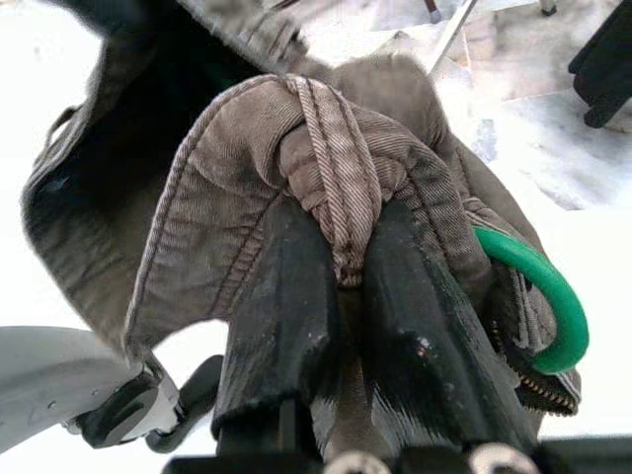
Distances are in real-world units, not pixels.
Between pixel [513, 84] and pixel [478, 58], the distance is 11.2 centimeters.
Depth-wise, pixel [478, 58] exceeds pixel [495, 289] by 87.7 centimeters.
Pixel [502, 235] sits 9.6 centimeters from the camera.
In camera coordinates, pixel [513, 84] has a depth of 93.1 centimeters.
The camera sees pixel [188, 196] at a depth of 9.8 centimeters.
